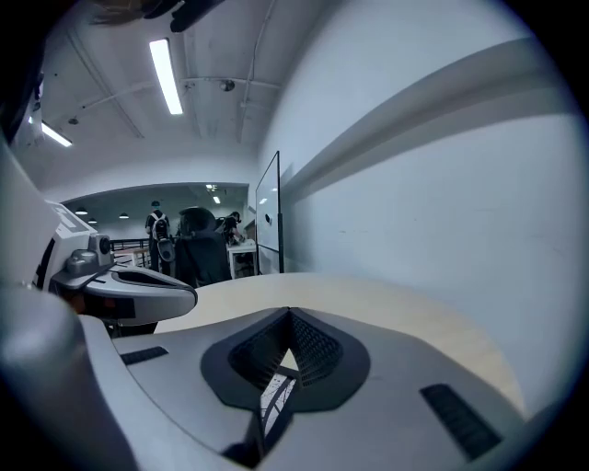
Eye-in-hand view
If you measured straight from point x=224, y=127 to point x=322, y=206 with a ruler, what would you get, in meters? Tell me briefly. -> Straight line: 3.11 m.
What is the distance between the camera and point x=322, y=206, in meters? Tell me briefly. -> Around 1.09 m.
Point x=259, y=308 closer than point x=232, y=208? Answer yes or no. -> Yes.
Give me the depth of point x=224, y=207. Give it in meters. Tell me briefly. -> 4.17 m from the camera.
